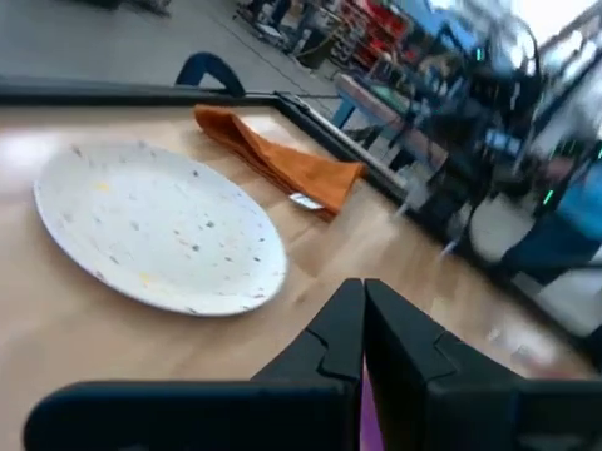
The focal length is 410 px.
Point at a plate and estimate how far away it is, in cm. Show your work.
Location: (161, 238)
Edge pixels: (40, 175), (282, 281)
Span in the image = √((282 - 40)² + (281 - 175)²) = 264 px
Real span ≈ 19.3 cm
Distance from the camera = focal length · real span / span in the image = 410 · 19.3 / 264 = 30.0 cm
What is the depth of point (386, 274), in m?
0.497
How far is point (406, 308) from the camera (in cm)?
8.5
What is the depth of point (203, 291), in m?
0.289
